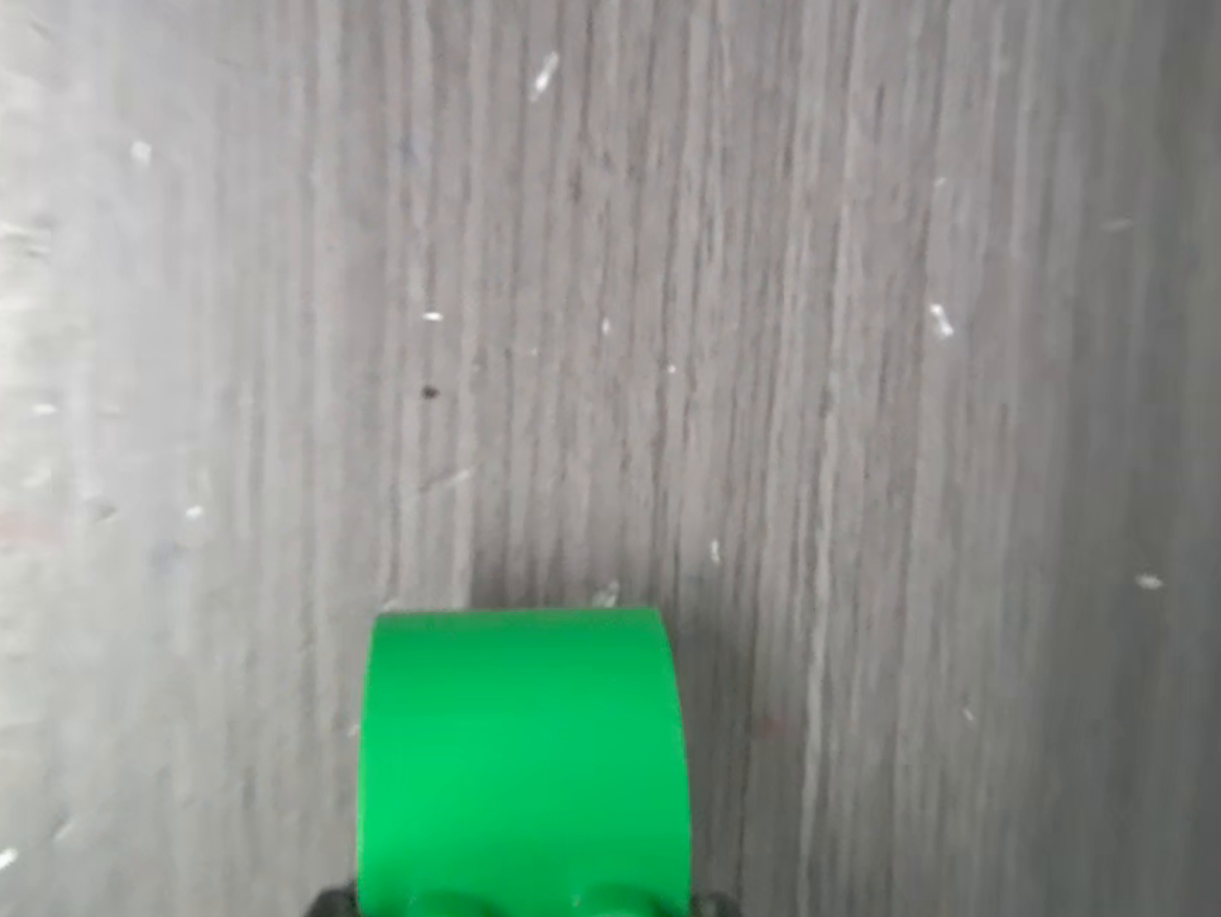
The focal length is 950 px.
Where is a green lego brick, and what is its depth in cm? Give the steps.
Position in the image: (522, 735)
Edge pixels: (360, 903), (688, 895)
Span in the image = sqrt((688 - 360)^2 + (903 - 895)^2) = 328 px
Real span ≈ 3.0 cm
Distance = focal length * real span / span in the image = 950 * 3.0 / 328 = 8.7 cm
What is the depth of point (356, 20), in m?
0.11
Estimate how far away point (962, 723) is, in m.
0.12
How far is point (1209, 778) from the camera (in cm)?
12.5
